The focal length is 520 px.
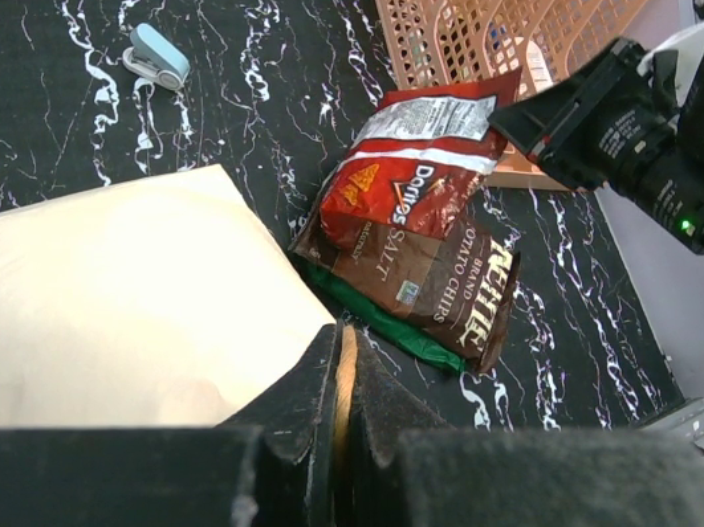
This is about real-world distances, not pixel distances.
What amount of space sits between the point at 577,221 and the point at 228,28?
569mm

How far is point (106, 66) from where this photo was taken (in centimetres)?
53.6

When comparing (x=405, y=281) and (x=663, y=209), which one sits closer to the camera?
(x=663, y=209)

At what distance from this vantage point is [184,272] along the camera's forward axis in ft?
1.065

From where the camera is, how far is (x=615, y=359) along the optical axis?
73.6cm

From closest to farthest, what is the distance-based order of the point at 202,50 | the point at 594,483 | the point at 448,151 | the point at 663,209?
the point at 594,483 < the point at 663,209 < the point at 448,151 < the point at 202,50

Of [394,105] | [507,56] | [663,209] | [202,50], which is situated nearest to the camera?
[663,209]

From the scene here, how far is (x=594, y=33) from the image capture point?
0.803m

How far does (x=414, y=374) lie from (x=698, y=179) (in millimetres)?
354

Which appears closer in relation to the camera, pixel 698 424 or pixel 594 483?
pixel 594 483

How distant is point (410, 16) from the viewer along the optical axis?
0.765 m

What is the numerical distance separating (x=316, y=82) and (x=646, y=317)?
0.608m

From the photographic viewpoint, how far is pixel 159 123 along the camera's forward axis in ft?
1.776

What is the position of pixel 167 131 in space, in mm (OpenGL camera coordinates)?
(-193, 138, -542)

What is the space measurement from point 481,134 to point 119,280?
0.984ft

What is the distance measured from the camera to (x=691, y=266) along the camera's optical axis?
30.58 inches

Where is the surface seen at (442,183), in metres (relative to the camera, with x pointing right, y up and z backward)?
(0.075, 0.067, -0.434)

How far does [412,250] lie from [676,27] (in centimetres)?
55.9

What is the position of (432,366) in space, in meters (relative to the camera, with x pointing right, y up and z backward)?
(0.092, -0.117, -0.592)

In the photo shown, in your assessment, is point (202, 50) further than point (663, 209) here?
Yes

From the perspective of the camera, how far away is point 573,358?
0.699 metres

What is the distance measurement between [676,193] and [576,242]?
1.637 feet

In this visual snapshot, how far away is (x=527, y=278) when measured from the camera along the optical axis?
0.710 m
